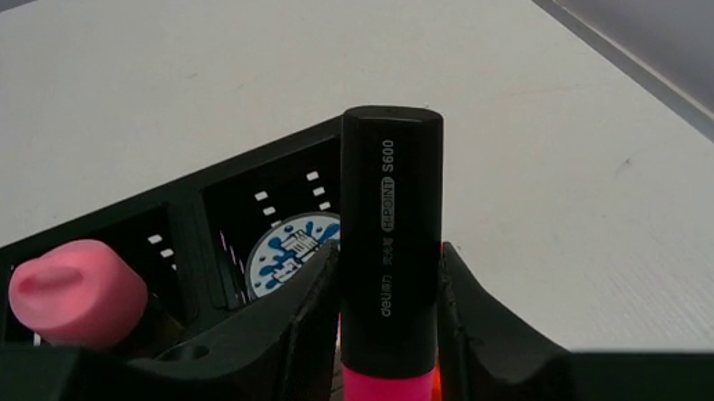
range to the pink cap near column 75, row 295: 21 centimetres
range to the round blue-and-white sticker: 28 centimetres
range to the marker near column 392, row 144: 13 centimetres
the pink cap near column 75, row 295_width: 5 centimetres
